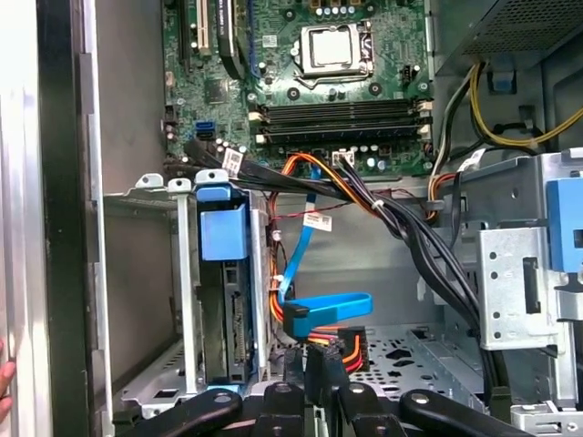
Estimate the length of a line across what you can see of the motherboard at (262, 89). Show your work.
True size ≈ 24.4 cm
Opposite edges: (166, 89), (431, 89)
Apparent size = 431 - 166 = 265 px
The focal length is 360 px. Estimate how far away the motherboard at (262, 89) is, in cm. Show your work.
Depth = focal length × true size / apparent size = 360 × 24.4 / 265 = 33.1 cm
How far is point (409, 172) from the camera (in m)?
0.327
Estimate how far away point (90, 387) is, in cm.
17.9
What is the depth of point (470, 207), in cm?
26.0
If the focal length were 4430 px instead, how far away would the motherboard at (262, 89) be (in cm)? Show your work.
Depth = focal length × true size / apparent size = 4430 × 24.4 / 265 = 407.9 cm
